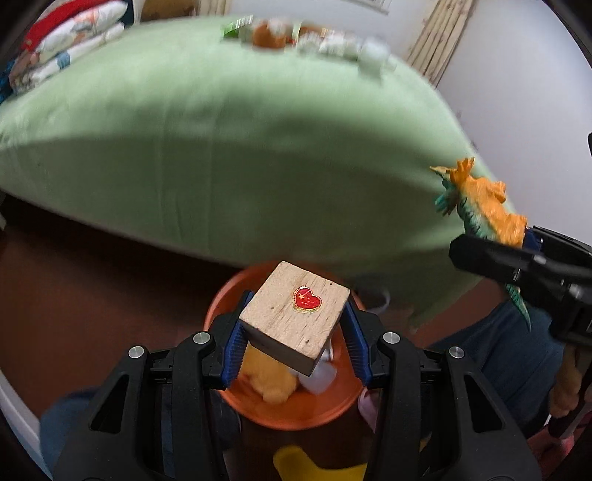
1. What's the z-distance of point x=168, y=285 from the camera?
roughly 21 in
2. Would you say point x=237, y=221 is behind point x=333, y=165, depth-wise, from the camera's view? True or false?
true
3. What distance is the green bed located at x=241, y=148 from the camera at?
roughly 8 in
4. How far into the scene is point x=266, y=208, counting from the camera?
roughly 10 in
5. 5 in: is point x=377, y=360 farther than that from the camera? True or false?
false
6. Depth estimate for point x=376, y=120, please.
roughly 7 in
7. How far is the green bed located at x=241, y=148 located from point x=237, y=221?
roughly 4 in
